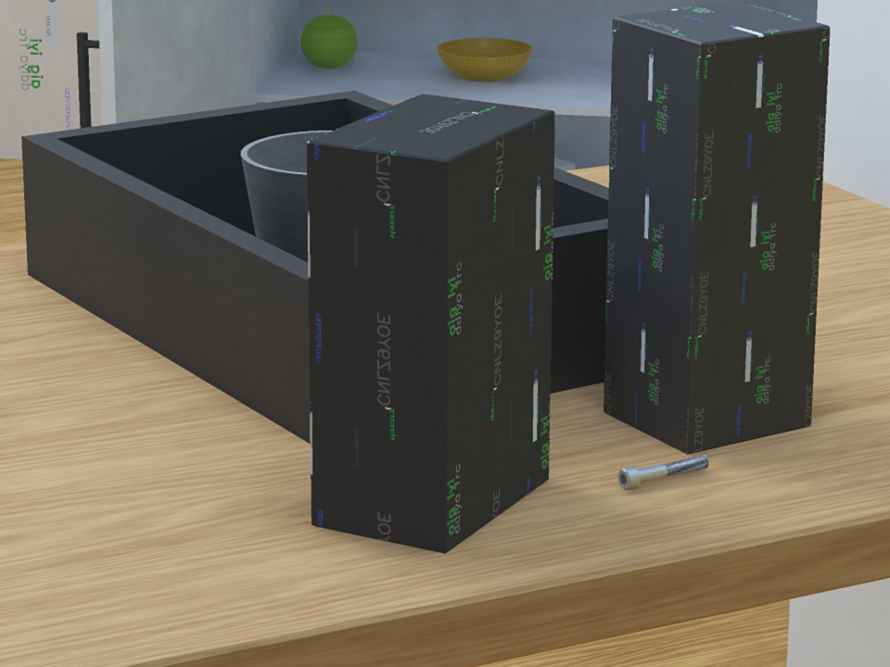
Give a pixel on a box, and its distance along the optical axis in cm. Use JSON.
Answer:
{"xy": [714, 222], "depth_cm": 117.2}

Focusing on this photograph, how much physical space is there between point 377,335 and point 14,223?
2.769 metres

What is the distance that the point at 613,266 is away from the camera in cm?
122.4

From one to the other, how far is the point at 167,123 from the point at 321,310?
15.51 inches

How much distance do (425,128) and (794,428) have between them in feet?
0.813

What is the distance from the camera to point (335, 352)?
109.1cm

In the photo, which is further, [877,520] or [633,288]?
[633,288]

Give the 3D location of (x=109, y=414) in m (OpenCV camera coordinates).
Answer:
(-0.151, 0.037, 1.246)

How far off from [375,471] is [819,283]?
41.8cm

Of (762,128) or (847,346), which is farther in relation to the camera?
(847,346)

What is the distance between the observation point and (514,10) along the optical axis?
10.320ft

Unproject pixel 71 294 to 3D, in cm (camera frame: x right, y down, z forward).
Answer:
(-19.0, -2.0, 140.5)

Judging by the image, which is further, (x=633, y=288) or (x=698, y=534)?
(x=633, y=288)

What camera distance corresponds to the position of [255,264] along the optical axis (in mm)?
1227

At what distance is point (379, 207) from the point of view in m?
1.062

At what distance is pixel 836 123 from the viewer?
172.2 cm

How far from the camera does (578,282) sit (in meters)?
1.266

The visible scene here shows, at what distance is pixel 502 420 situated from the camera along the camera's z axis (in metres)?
1.120
